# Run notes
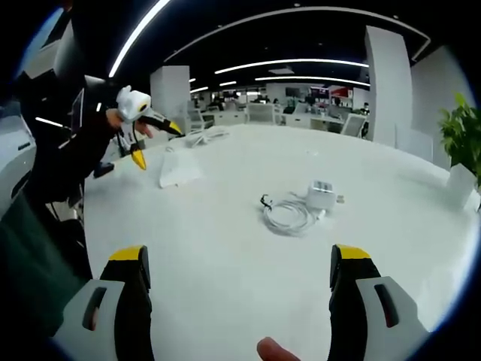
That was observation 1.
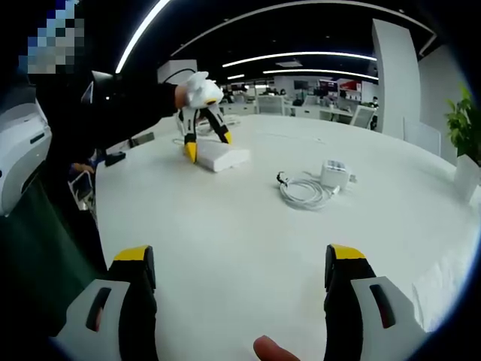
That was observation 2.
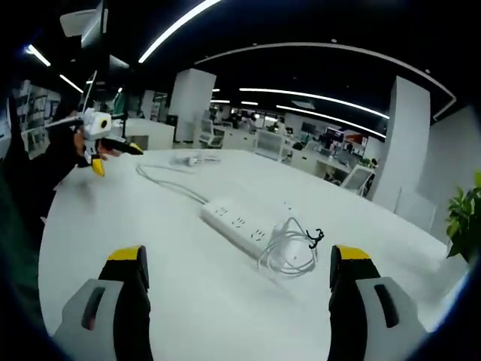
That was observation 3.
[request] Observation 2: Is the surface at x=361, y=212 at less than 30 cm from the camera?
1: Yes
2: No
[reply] 1
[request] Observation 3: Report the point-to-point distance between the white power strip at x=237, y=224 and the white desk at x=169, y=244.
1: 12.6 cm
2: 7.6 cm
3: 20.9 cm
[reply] 1
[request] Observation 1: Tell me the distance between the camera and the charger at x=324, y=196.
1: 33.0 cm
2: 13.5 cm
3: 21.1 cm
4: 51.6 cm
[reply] 3
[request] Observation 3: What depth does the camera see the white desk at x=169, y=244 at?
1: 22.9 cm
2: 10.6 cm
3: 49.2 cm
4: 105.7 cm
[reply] 1
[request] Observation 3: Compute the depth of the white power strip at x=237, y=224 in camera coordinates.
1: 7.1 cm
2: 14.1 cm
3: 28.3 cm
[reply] 3
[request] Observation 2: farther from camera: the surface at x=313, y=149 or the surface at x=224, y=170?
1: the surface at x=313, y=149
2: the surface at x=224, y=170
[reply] 1
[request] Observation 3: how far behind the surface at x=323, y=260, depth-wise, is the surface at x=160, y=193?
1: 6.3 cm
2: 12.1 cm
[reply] 2
